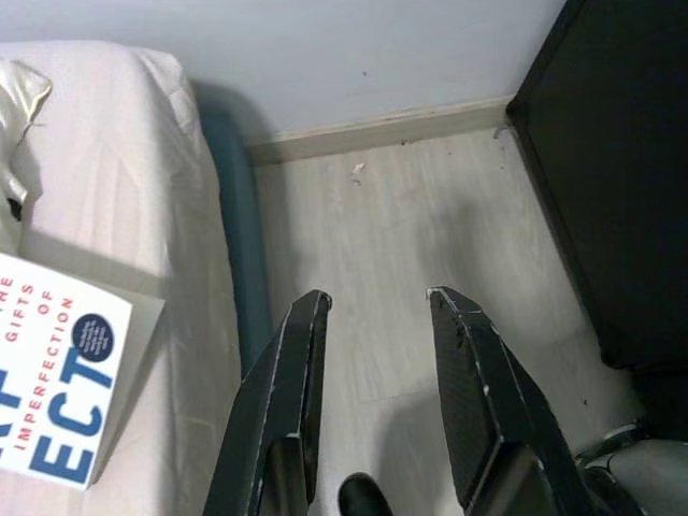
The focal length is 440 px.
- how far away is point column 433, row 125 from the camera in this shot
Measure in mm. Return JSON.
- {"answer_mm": 815}
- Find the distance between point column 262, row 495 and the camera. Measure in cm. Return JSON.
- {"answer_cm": 6.0}
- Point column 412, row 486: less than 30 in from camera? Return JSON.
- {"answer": true}
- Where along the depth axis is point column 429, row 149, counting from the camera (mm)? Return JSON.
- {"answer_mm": 847}
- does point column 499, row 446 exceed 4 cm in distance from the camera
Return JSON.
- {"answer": true}
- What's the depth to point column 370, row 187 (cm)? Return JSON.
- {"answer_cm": 82.5}
